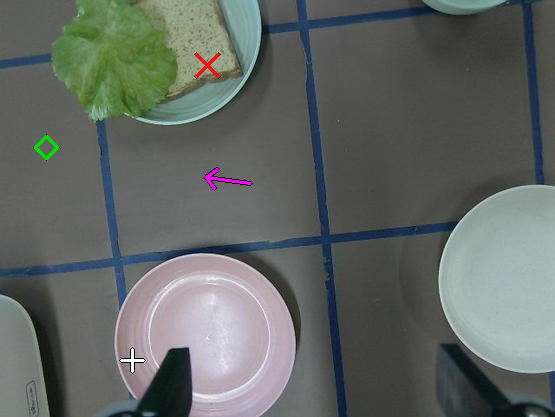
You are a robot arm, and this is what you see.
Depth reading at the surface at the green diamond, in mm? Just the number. 470
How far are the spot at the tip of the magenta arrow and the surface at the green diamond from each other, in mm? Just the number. 192
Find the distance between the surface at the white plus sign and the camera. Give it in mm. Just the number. 462
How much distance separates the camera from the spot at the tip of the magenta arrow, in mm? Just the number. 465
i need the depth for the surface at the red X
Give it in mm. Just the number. 434
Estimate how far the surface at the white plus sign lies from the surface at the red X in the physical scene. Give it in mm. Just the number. 343
